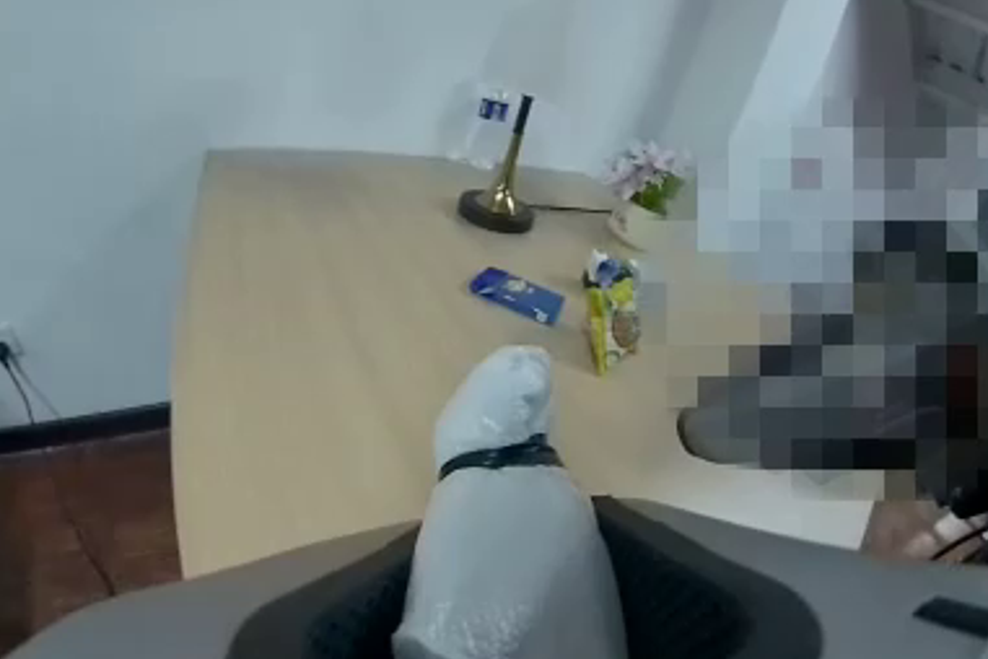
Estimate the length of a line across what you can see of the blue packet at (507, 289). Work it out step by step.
Physical size ~ 10.2 cm
Edges: (475, 276), (559, 312)
Size in the image = sqrt((559 - 475)**2 + (312 - 276)**2) = 91 px
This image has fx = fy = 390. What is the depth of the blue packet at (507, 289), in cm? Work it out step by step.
Depth = focal length * physical size / size in the image = 390 * 10.2 / 91 = 43.7 cm
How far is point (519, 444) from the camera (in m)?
0.104
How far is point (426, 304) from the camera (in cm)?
38.5
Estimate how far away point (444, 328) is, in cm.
36.3
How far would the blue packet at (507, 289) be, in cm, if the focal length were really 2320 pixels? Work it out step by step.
Depth = focal length * physical size / size in the image = 2320 * 10.2 / 91 = 260.0 cm
